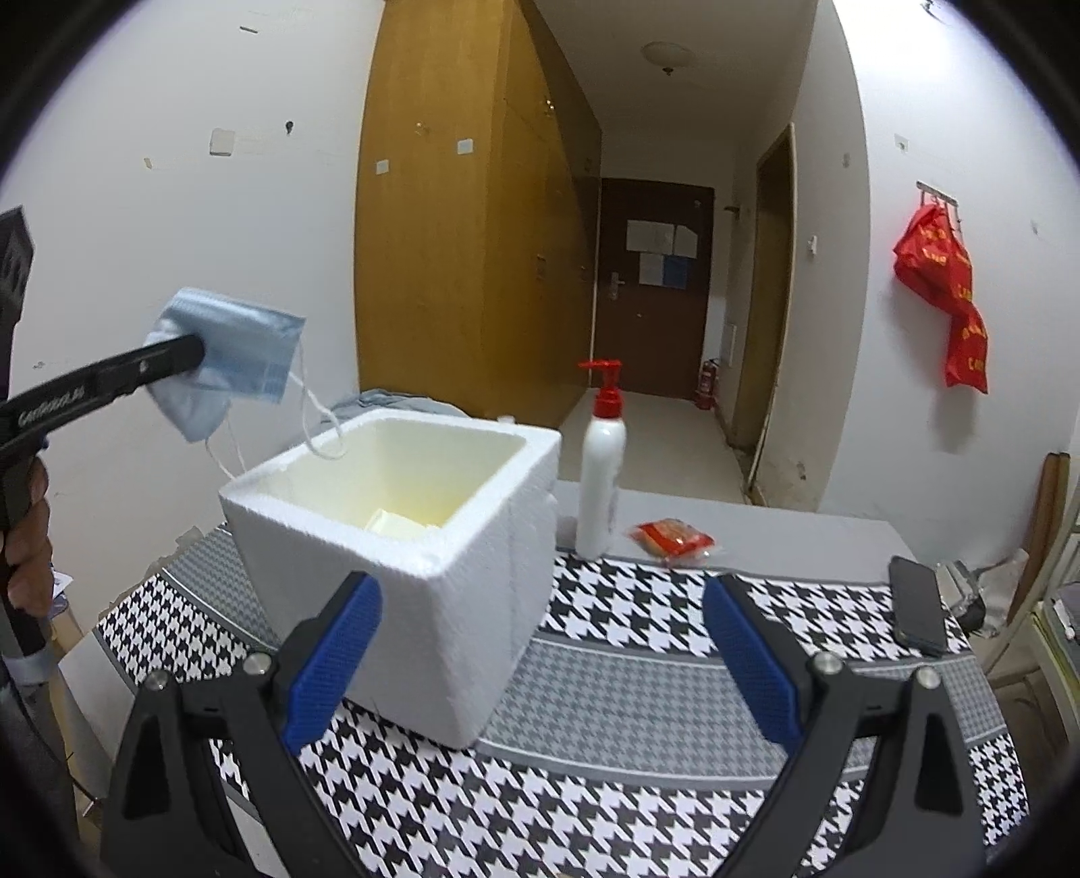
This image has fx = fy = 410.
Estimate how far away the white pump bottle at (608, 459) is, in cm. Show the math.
Actual size ≈ 3.9 cm
Edges: (581, 458), (623, 460)
Size in pixels = √((623 − 581)² + (460 − 458)²) = 42 px
Distance = focal length × actual size / size in pixels = 410 × 3.9 / 42 = 38.1 cm
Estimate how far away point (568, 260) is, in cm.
245.1
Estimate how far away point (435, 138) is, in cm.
113.7
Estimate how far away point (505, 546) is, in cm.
21.8
